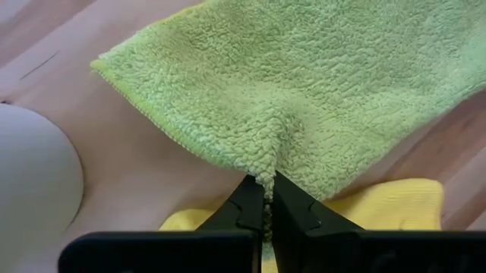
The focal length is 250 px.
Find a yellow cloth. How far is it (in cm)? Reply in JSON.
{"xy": [399, 205], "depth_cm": 17.7}
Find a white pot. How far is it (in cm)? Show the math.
Pixel: (41, 171)
Edges: (41, 116), (41, 249)
Size in pixels = 249 - 116 = 133 px
Real size ~ 8.3 cm
Depth = focal length * real size / size in pixels = 250 * 8.3 / 133 = 15.6 cm
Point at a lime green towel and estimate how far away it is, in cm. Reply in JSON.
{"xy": [287, 86], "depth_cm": 15.2}
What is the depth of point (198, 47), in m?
0.136
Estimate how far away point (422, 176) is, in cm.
19.4
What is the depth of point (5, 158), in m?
0.142
